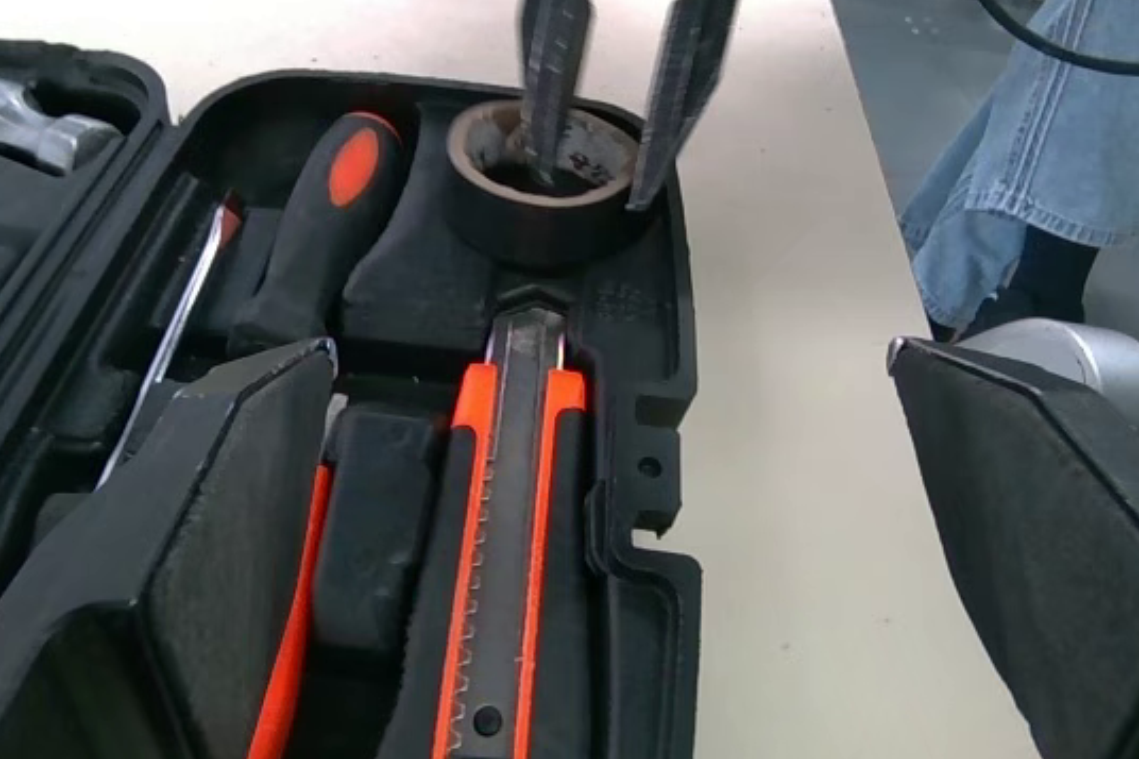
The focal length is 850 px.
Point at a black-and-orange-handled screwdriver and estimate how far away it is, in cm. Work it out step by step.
Position in the image: (347, 190)
Edge pixels: (280, 222), (358, 261)
Size in the image = sqrt((358 - 280)**2 + (261 - 222)**2) = 87 px
True size ~ 2.2 cm
Depth = focal length * true size / size in the image = 850 * 2.2 / 87 = 21.5 cm
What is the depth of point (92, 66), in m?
0.25
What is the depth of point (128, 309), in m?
0.20
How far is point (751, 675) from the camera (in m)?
0.17
